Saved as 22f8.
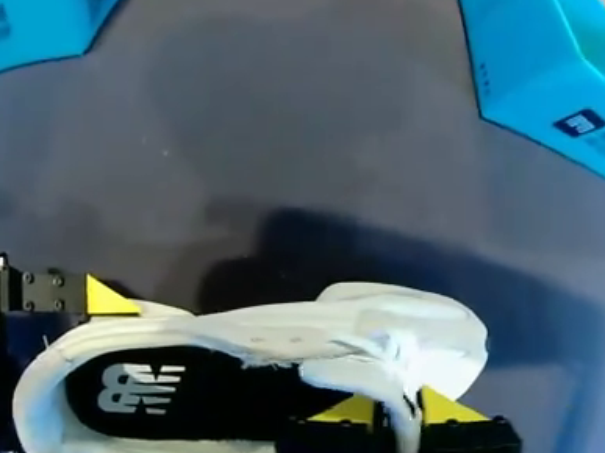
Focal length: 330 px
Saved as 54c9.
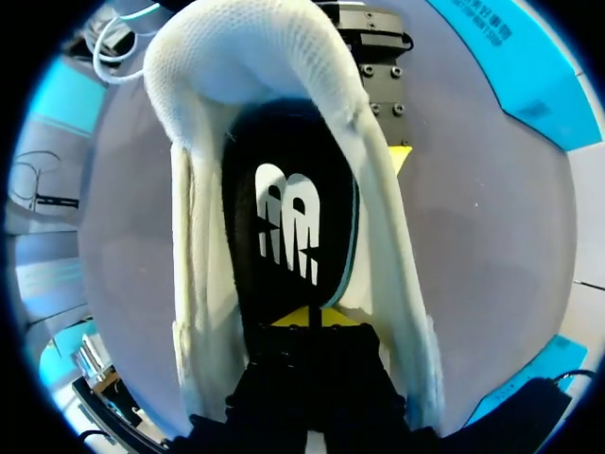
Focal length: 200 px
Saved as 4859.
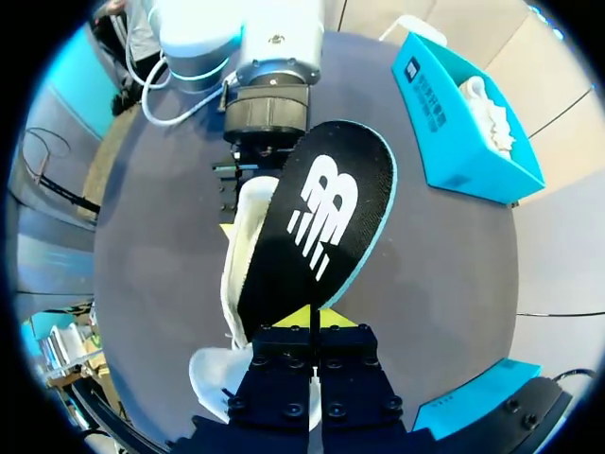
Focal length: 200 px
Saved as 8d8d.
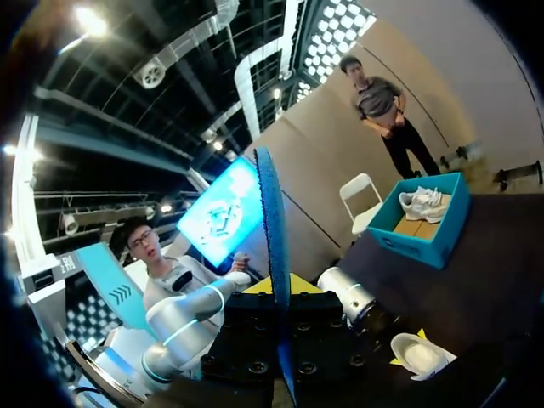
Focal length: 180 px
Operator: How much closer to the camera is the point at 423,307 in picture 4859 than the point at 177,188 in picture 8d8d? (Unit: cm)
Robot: 508.9
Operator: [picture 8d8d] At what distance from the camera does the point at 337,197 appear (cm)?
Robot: 209.0
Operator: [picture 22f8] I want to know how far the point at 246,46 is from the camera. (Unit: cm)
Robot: 25.9
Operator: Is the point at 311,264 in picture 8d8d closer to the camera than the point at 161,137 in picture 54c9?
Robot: No
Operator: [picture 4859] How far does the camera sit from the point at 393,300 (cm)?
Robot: 25.6
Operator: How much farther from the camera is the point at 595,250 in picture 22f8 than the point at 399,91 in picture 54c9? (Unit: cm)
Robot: 25.8
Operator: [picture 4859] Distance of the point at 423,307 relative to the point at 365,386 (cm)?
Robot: 25.9
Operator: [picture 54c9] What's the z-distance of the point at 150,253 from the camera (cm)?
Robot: 13.9
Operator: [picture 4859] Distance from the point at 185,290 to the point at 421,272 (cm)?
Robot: 34.5
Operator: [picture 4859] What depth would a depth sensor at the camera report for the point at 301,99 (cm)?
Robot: 14.7
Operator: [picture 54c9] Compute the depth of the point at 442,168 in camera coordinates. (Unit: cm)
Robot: 13.0
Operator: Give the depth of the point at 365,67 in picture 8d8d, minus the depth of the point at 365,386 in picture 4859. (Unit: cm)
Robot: 138.1
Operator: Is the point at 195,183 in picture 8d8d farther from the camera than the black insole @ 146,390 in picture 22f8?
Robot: Yes
